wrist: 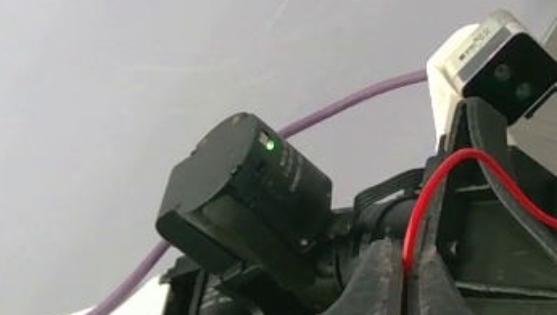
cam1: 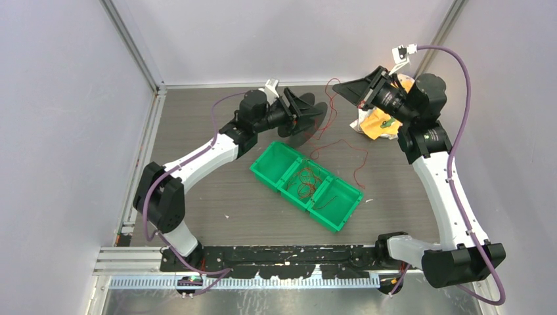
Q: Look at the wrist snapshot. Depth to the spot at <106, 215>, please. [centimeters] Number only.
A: 87.0
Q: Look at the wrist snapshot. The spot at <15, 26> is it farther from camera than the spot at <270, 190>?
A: Yes
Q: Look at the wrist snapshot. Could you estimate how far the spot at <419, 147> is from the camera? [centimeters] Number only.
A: 95.8
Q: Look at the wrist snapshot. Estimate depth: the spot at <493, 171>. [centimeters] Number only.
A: 25.8
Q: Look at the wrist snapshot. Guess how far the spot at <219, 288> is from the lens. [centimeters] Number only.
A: 34.1
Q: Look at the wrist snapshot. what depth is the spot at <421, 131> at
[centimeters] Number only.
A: 95.3
